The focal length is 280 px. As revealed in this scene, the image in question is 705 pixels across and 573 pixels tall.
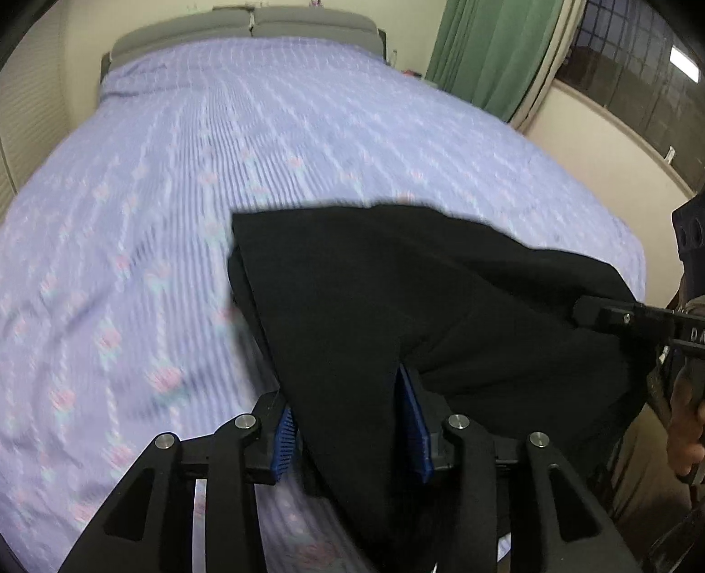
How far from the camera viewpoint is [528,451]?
5.2 cm

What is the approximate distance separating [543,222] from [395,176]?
0.873 ft

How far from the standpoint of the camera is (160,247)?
208 mm

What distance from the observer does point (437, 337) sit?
0.14 meters

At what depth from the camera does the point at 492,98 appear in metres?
1.44

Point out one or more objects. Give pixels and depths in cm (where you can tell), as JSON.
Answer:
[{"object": "grey headboard", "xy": [245, 22]}, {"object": "black pants", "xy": [399, 299], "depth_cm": 14.6}, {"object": "green curtain", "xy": [490, 50]}, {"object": "bed", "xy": [217, 149], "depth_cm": 31.8}]

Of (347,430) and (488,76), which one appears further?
(488,76)

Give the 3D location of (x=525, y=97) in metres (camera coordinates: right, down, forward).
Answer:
(1.099, -1.230, 1.226)

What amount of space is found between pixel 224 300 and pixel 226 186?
148mm

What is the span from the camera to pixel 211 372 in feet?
0.52

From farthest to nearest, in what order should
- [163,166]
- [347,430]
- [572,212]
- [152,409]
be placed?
[572,212], [163,166], [152,409], [347,430]

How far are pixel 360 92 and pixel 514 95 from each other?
1.45 m

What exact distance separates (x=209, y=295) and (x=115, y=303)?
9.0 centimetres

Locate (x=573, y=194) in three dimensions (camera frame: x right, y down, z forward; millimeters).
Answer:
(587, -254, 544)

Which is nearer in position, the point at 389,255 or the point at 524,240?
the point at 389,255

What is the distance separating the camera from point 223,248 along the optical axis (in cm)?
22.0

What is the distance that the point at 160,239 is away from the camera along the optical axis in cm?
21.3

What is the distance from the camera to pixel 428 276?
0.16m
